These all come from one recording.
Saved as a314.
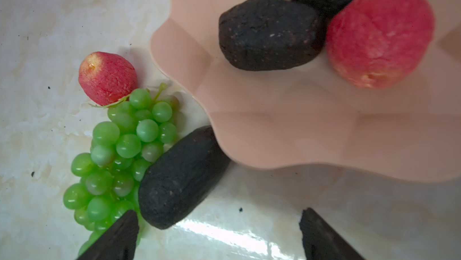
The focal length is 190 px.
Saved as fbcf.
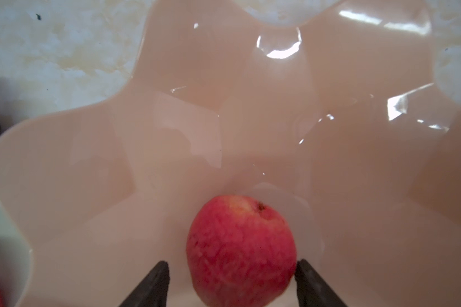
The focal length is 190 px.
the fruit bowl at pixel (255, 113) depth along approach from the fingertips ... 1.9 inches
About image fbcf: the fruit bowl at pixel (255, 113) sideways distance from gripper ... right: 0.6 inches
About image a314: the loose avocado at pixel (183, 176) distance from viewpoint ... 5.6 inches
